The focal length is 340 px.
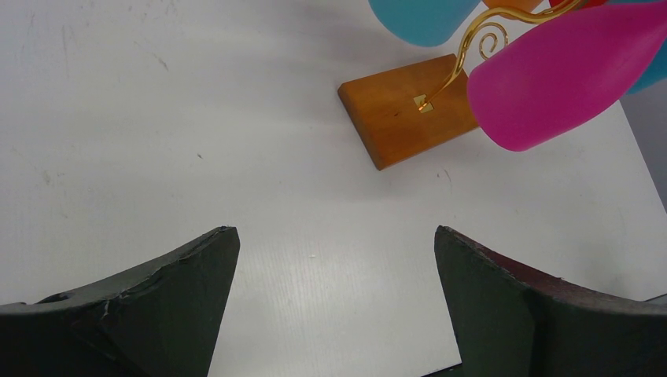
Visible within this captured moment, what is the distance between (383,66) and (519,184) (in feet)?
0.890

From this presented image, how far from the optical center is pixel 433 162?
46.9 centimetres

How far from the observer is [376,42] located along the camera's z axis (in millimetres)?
498

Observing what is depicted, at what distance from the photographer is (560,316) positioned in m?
0.064

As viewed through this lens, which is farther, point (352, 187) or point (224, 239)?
point (352, 187)

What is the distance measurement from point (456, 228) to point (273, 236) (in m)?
0.241

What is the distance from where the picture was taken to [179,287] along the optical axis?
9.6cm

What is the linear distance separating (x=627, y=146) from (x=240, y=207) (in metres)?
0.716

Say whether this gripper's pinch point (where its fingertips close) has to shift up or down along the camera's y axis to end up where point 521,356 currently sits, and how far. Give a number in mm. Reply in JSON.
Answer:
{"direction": "down", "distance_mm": 20}

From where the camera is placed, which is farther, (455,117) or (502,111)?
(455,117)

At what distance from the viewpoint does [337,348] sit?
35.7 centimetres

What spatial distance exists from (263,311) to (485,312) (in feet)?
0.939

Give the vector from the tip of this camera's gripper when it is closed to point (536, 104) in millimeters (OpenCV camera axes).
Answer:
(148, -84, 102)

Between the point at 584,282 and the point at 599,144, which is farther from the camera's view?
the point at 599,144

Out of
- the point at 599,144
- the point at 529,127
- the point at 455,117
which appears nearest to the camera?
the point at 529,127

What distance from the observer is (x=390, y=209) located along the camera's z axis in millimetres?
426

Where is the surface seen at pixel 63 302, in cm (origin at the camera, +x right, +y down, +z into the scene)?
(-5.5, 2.2, 6.7)

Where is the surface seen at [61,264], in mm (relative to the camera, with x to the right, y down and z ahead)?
(-245, 63, 298)

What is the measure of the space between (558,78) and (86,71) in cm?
43.3

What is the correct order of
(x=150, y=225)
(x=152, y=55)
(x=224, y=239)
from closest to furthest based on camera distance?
(x=224, y=239) → (x=150, y=225) → (x=152, y=55)

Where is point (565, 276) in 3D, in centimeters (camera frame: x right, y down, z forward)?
(33.3, 12.3, 49.3)

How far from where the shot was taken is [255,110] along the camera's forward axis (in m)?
0.402

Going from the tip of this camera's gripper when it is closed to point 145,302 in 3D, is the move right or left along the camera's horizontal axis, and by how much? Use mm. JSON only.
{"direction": "left", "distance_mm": 44}

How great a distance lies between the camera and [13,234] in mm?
292

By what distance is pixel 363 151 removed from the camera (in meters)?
0.436

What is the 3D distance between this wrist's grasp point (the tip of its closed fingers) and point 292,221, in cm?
23.5

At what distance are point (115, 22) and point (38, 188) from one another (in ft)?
0.655
